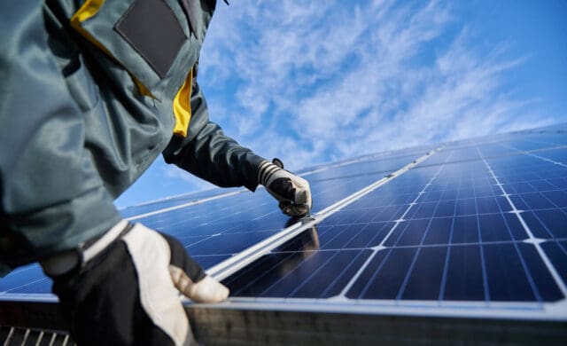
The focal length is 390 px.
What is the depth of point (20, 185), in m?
0.390
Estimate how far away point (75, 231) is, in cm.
41.6
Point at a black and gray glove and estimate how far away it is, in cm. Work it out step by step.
Position in the image: (285, 188)
Endpoints: (260, 162), (308, 212)
Span in pixels = √((308 - 260)² + (212 - 162)²) = 69 px
Real span ≈ 16.0 cm
Depth = focal length × real span / span in pixels = 390 × 16.0 / 69 = 90.4 cm
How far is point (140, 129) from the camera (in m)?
0.577
